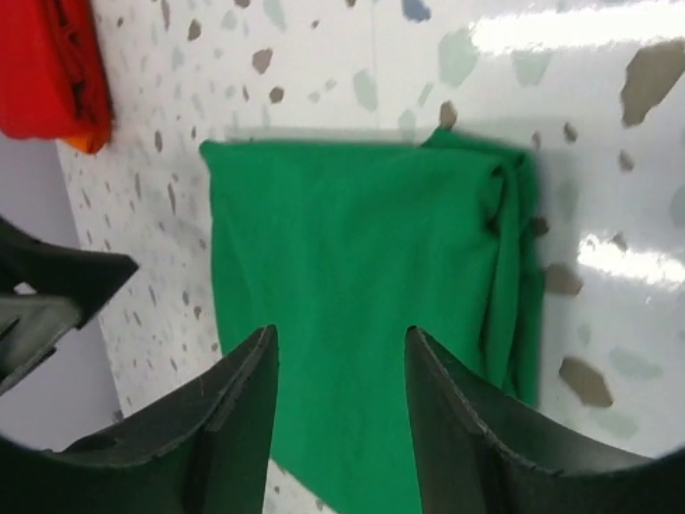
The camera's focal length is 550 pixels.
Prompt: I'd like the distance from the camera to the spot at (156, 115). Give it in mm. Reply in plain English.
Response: In this image, the depth of the spot at (156, 115) is roughly 420 mm.

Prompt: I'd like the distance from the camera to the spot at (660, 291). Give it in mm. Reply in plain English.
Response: In this image, the depth of the spot at (660, 291) is roughly 164 mm.

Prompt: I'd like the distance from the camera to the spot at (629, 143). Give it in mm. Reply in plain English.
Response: In this image, the depth of the spot at (629, 143) is roughly 160 mm.

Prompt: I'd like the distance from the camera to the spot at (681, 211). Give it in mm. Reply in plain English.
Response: In this image, the depth of the spot at (681, 211) is roughly 154 mm.

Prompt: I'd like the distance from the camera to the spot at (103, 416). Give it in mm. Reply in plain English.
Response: In this image, the depth of the spot at (103, 416) is roughly 853 mm.

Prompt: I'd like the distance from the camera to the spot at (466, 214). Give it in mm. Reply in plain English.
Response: In this image, the depth of the spot at (466, 214) is roughly 185 mm.

